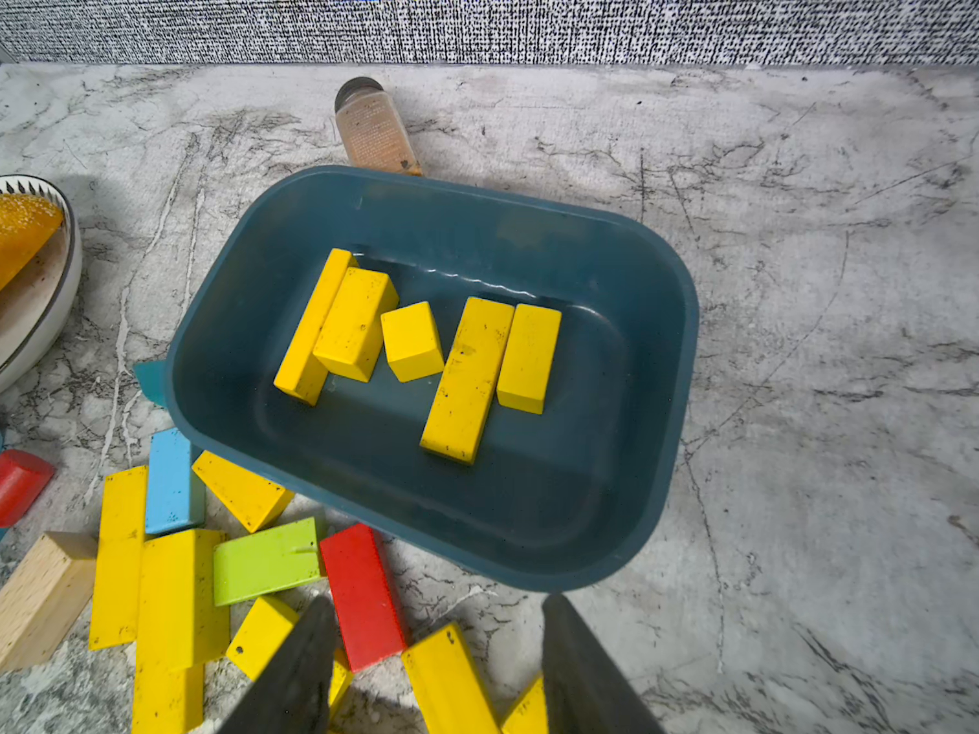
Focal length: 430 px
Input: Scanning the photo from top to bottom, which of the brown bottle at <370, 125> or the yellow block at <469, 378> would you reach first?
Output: the brown bottle
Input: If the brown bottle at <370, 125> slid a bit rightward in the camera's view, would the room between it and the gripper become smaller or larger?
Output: smaller
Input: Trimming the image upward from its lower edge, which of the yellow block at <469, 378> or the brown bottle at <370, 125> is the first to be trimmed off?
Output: the yellow block
